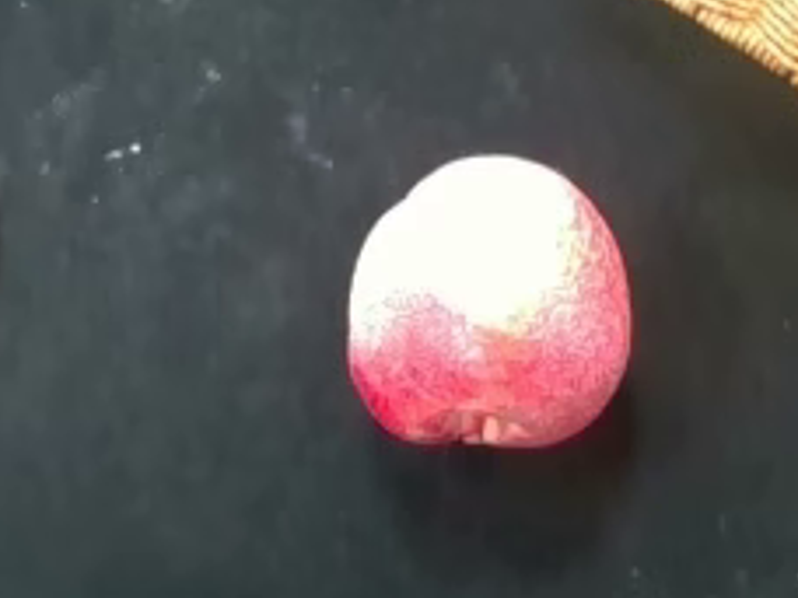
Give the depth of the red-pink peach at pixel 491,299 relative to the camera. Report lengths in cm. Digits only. 25.0
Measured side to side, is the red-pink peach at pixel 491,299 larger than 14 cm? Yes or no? No
